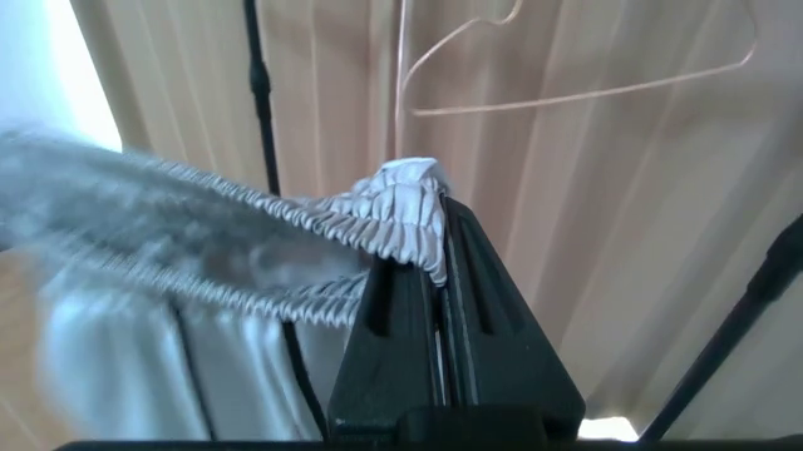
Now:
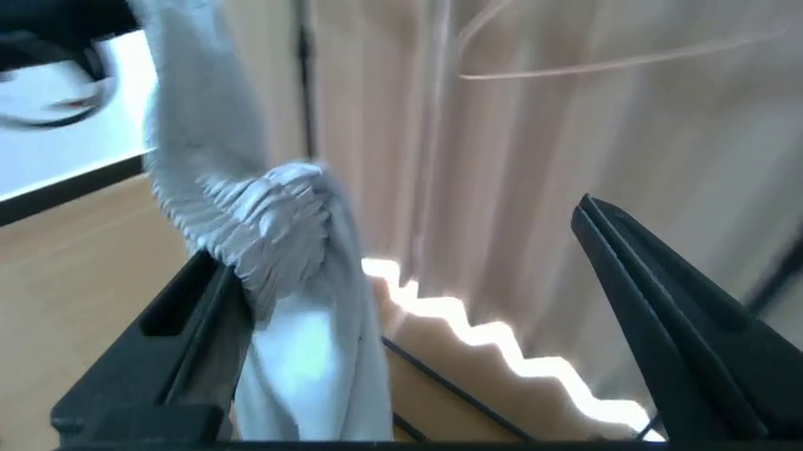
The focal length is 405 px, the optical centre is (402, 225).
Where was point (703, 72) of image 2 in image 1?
[660, 95]
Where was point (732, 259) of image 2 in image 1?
[699, 277]
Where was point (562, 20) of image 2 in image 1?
[521, 46]
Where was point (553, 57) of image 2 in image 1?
[515, 82]
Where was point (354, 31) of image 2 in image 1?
[312, 59]
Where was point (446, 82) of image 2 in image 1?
[408, 108]
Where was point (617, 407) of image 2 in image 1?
[598, 427]
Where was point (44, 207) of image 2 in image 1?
out of view
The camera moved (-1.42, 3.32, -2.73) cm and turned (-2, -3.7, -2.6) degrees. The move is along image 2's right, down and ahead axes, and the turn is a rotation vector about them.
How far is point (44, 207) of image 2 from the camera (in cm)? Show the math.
Match in image 1: out of view, so can't triangulate
Estimated depth ≈ 145.0 cm
